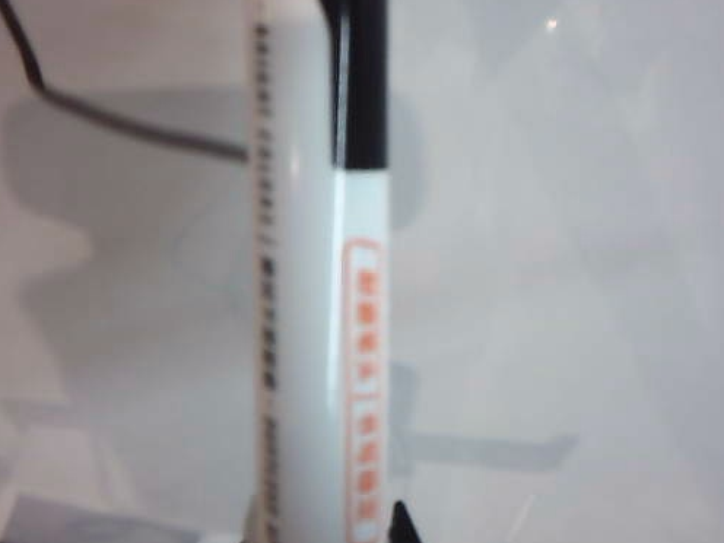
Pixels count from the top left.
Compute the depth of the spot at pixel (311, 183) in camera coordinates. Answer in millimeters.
Roughly 78 millimeters
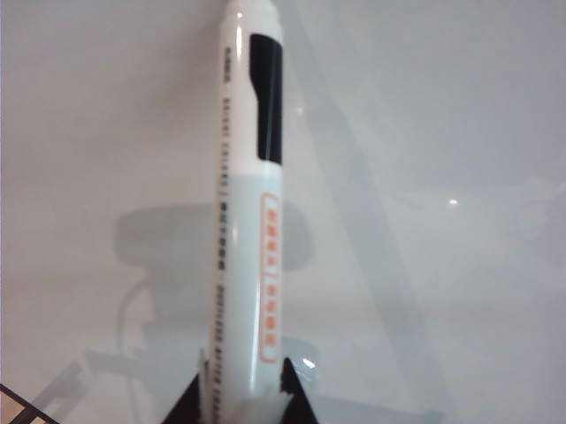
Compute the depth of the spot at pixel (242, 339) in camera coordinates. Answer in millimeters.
Roughly 85 millimeters
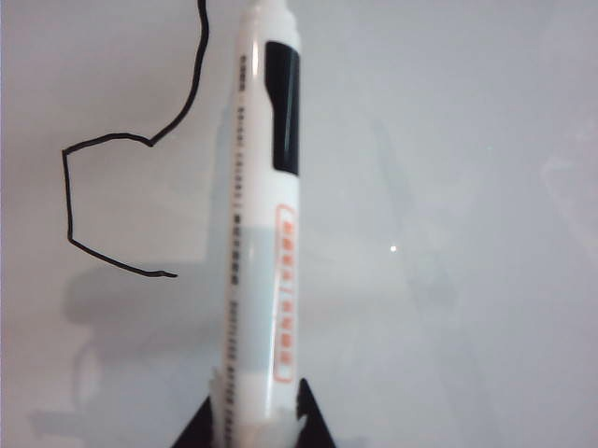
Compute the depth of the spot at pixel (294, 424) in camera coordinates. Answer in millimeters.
Roughly 82 millimeters
